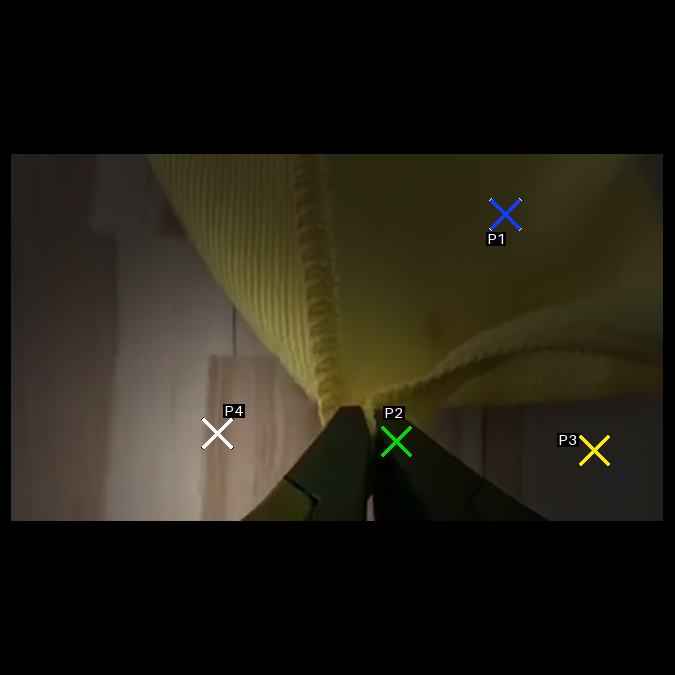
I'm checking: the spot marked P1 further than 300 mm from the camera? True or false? false
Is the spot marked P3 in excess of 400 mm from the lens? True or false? false
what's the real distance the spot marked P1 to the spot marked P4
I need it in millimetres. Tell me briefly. About 114 mm.
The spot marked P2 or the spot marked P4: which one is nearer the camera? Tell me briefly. The spot marked P2, I think.
